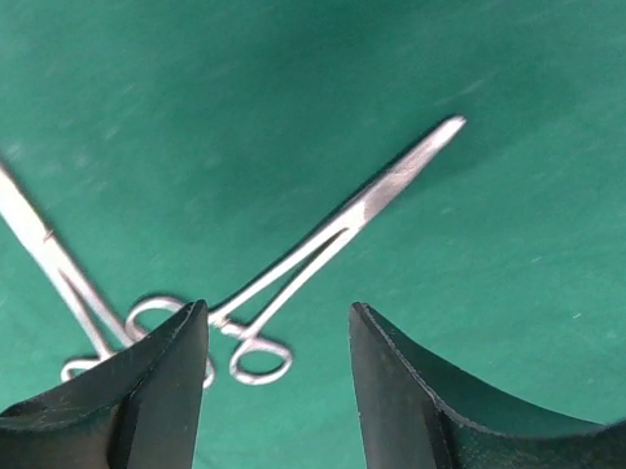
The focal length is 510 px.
- Is the drape seen at column 376, row 13 more than 20 centimeters from where the picture was taken? Answer yes or no.
- No.
- Estimate how far from the lens point column 119, row 202 is.
- 15.6 centimeters.
- Estimate how far point column 226, row 127 lies from the drape seen at column 376, row 13 in the physical scene.
- 4.8 centimeters.
- What depth would a depth sensor at the camera report for point column 372, row 325?
- 12.2 centimeters.
- Please tell me the depth of point column 128, row 205 as seen from the camera.
- 15.7 centimeters.
- Order point column 136, row 410 and point column 497, row 301 by distance to the camera: which is closest?
- Point column 136, row 410.
- Now find how far point column 136, row 410 is from point column 119, row 202.
- 9.4 centimeters.
